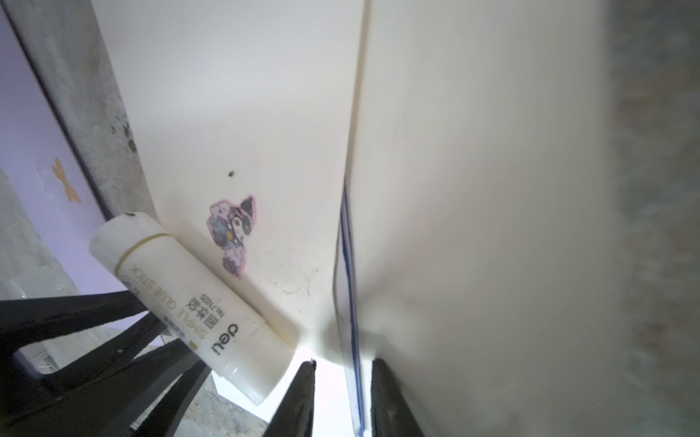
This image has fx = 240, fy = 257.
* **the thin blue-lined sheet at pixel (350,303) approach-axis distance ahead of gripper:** 0.3 in.
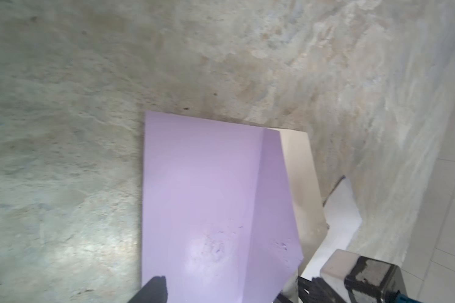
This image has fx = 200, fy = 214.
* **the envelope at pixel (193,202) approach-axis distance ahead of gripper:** 3.4 in.
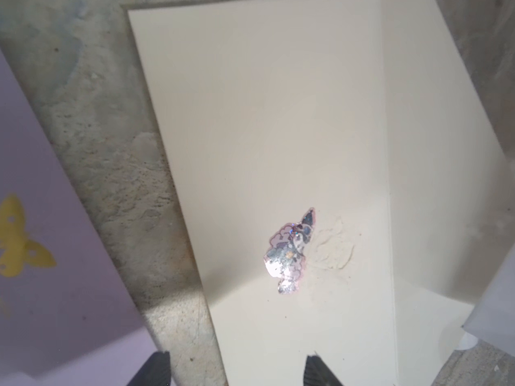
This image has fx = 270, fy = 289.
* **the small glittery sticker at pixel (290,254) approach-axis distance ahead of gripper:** 1.9 in.
